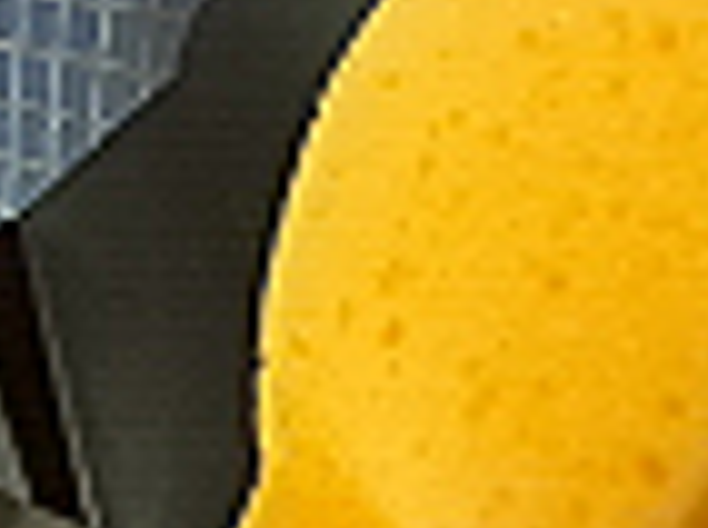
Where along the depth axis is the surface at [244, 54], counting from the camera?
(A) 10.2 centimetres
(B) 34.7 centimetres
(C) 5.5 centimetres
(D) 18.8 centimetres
(B) 34.7 centimetres
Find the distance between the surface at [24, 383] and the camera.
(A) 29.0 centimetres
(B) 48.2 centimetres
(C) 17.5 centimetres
(B) 48.2 centimetres
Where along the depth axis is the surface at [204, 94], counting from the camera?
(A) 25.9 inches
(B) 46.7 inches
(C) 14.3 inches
(C) 14.3 inches
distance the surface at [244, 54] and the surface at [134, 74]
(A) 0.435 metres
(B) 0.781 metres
(A) 0.435 metres
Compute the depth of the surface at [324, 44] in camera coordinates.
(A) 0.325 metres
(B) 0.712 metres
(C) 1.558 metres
(A) 0.325 metres
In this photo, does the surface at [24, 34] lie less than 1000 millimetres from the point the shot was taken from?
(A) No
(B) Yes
(B) Yes
